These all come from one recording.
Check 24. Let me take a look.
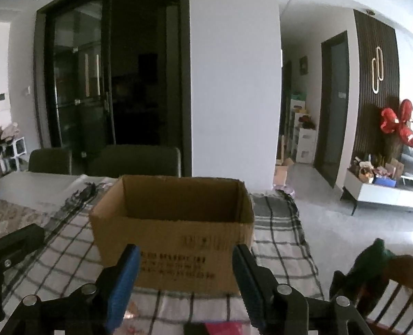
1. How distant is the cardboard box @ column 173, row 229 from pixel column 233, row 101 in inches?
I'd say 47.7 inches.
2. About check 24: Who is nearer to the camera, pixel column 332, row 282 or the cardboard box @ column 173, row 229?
The cardboard box @ column 173, row 229.
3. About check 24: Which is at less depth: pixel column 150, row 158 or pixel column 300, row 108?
Pixel column 150, row 158 sits closer.
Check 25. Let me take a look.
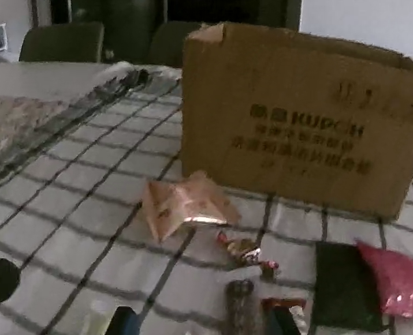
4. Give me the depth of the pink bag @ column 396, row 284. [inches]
Its depth is about 8.7 inches.
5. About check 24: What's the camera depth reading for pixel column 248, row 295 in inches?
That's 3.3 inches.
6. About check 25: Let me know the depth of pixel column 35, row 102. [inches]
Looks like 24.9 inches.
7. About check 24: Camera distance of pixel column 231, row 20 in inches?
It's 45.0 inches away.
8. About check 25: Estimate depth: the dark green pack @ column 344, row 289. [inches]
Estimated at 9.2 inches.
